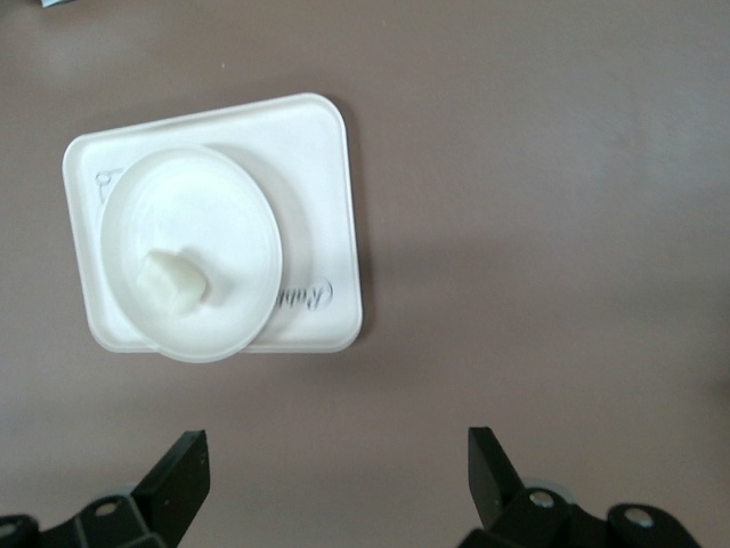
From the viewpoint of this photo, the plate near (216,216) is 42.1 centimetres away.
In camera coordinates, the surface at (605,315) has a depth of 33.9 centimetres.
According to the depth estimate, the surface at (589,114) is 32.2 centimetres from the camera.
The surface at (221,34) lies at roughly 39.2 centimetres from the camera.
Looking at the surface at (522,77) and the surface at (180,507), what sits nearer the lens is the surface at (180,507).
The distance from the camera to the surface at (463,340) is 37.3 centimetres.
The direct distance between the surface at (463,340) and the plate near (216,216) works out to 25.6 centimetres.
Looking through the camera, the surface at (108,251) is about 45.7 centimetres away.
